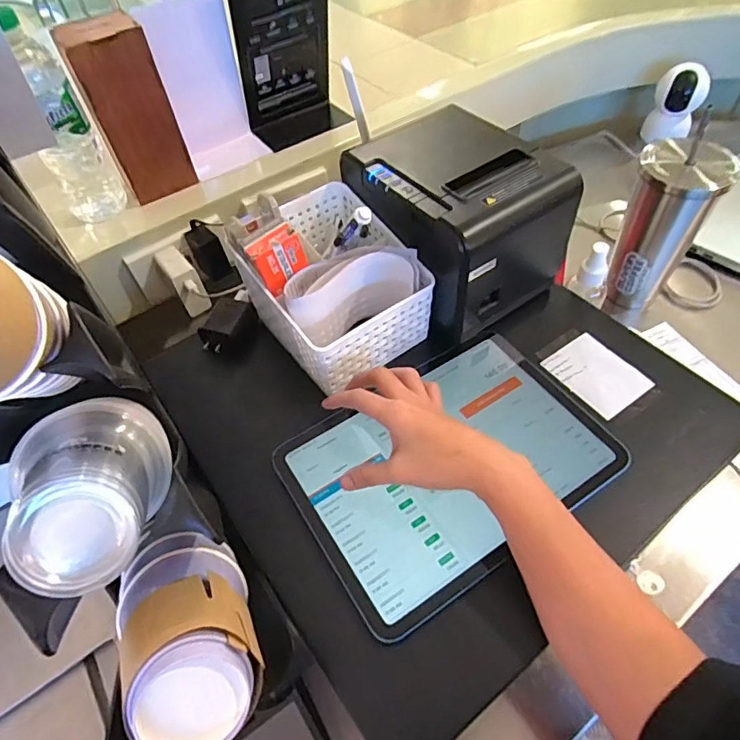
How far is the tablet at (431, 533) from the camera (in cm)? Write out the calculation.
Edges: (328, 561), (582, 405)
Actual span ≈ 24.7 cm
Span in pixels = √((582 − 328)² + (561 − 405)²) = 298 px
Focal length ≈ 510 px
Distance from the camera = focal length × actual span / span in pixels = 510 × 24.7 / 298 = 42.3 cm
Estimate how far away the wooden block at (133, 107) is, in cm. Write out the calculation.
Edges: (89, 17), (176, 192)
Actual span ≈ 21.2 cm
Span in pixels = √((176 − 89)² + (192 − 17)²) = 195 px
Distance from the camera = focal length × actual span / span in pixels = 510 × 21.2 / 195 = 55.4 cm
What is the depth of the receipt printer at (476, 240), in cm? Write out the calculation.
Edges: (424, 116), (526, 302)
Actual span ≈ 20.9 cm
Span in pixels = √((526 − 424)² + (302 − 116)²) = 212 px
Distance from the camera = focal length × actual span / span in pixels = 510 × 20.9 / 212 = 50.3 cm
